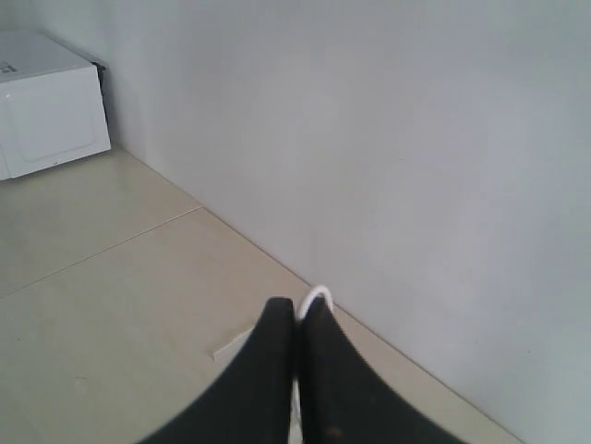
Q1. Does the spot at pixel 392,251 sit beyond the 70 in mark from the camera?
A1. No.

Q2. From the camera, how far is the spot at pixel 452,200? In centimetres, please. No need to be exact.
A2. About 62 cm.

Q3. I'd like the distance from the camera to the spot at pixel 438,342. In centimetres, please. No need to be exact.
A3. About 75 cm.

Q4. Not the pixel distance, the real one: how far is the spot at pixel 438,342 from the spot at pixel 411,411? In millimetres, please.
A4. About 741 mm.

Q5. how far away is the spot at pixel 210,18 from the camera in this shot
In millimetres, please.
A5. About 849 mm.

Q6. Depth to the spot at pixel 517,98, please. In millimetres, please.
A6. About 511 mm.

